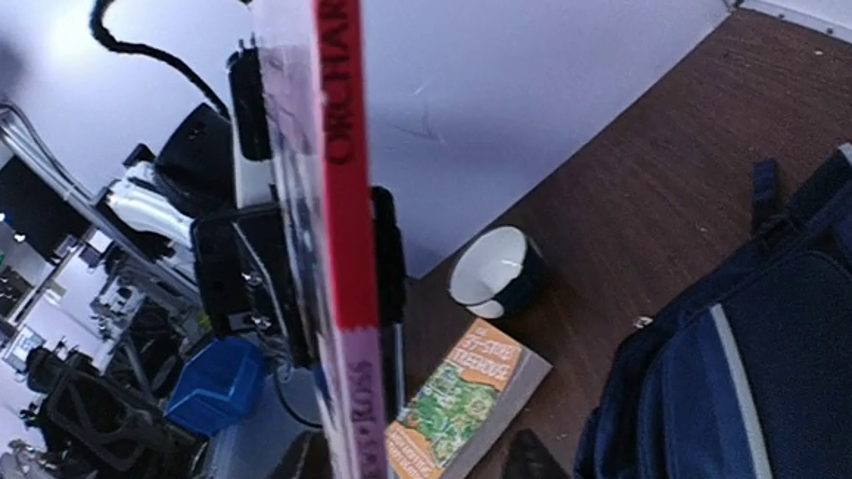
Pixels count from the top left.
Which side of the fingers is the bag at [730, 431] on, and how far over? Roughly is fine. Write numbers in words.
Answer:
right by eight inches
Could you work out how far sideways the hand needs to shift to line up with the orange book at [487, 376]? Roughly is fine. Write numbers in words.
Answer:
right by three inches
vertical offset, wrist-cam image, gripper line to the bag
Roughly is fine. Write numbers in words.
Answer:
down by six inches
